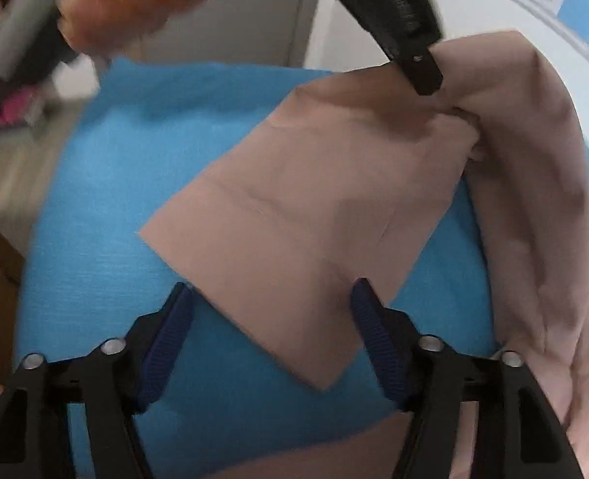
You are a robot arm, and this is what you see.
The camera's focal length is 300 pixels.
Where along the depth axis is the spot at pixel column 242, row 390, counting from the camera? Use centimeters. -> Maybe 10.4 centimeters.
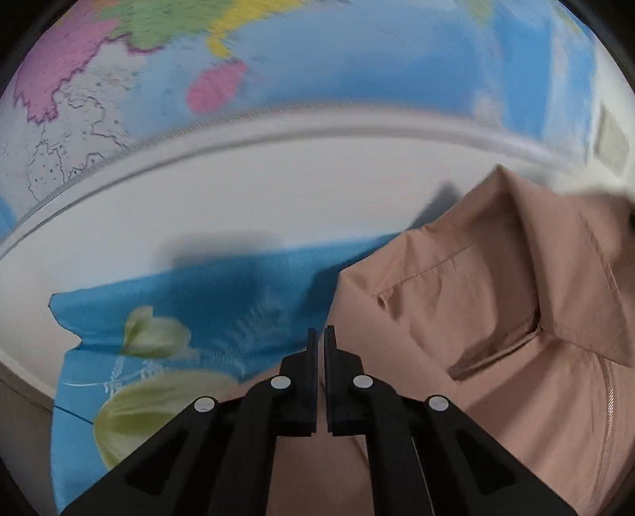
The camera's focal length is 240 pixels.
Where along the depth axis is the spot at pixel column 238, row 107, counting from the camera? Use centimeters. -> Maybe 11.7 centimeters.
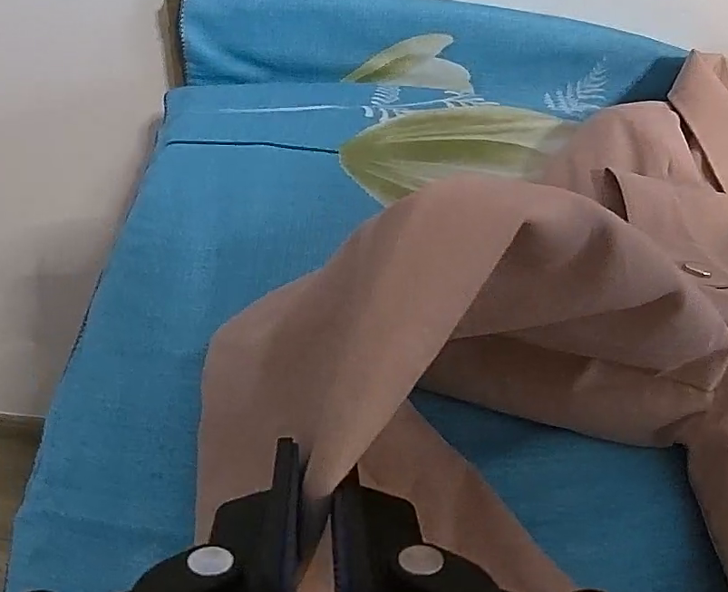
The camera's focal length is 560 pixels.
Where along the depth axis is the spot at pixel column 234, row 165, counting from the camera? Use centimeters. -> Maybe 24.5 centimeters.
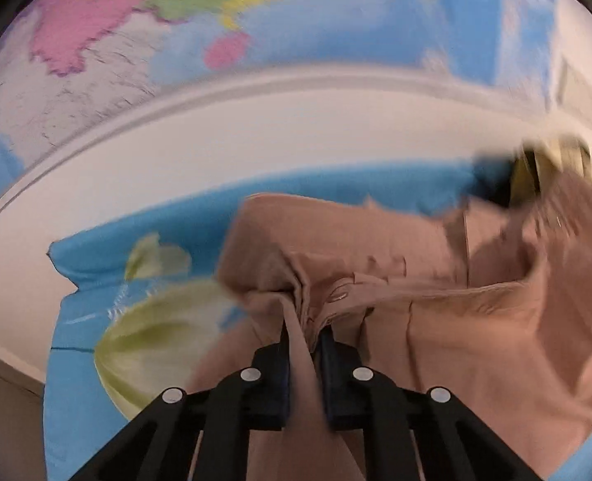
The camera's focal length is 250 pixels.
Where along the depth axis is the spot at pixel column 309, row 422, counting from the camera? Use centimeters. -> Maybe 6.9 centimeters.
